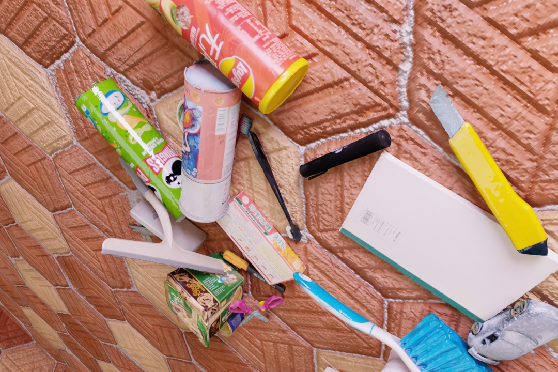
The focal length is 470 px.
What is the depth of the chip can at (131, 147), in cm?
72.3
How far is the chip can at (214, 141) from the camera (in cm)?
60.6
